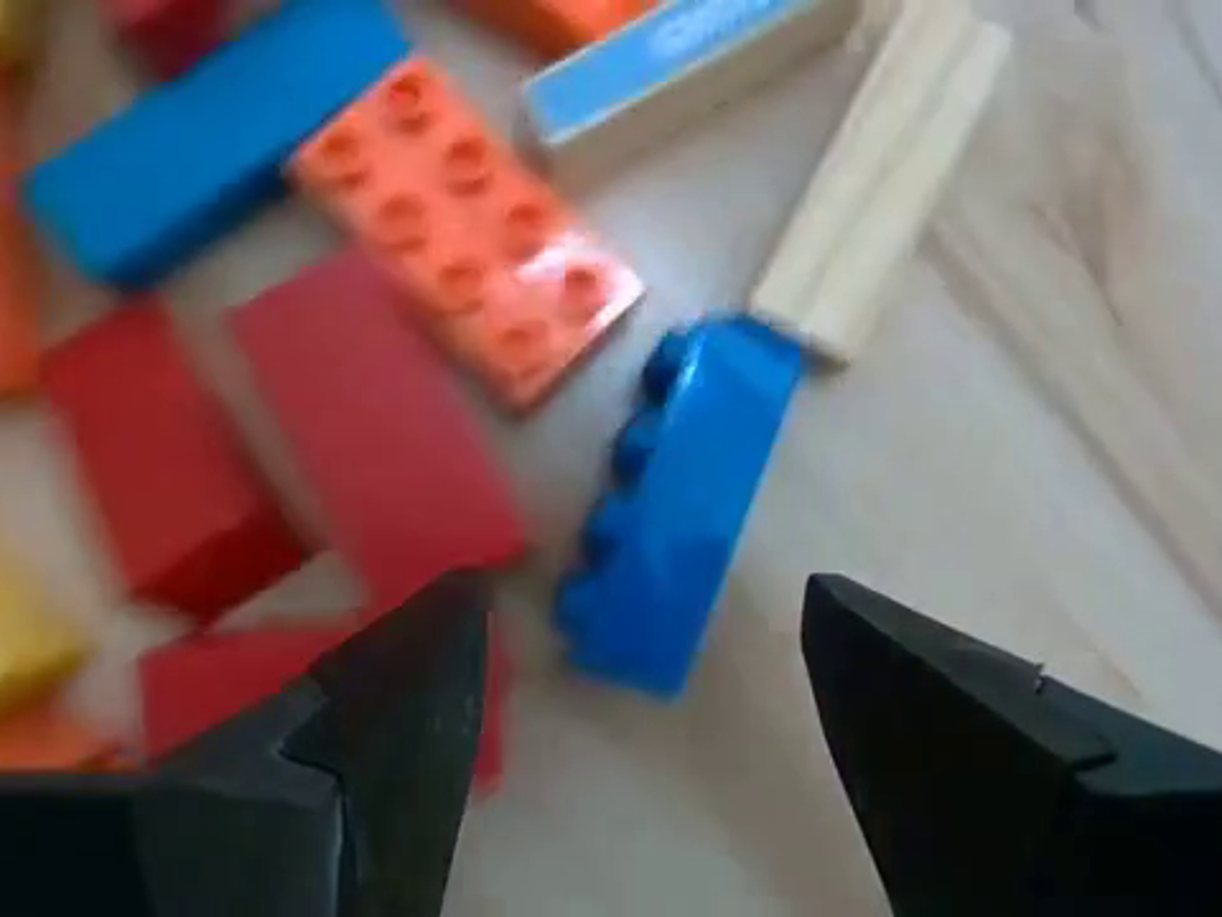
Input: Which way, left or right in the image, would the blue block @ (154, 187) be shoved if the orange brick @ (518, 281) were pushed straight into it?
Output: left
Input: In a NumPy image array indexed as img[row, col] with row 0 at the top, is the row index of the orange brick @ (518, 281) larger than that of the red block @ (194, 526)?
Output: no
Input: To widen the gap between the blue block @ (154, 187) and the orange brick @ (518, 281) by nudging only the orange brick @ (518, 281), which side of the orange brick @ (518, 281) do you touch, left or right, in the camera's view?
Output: left
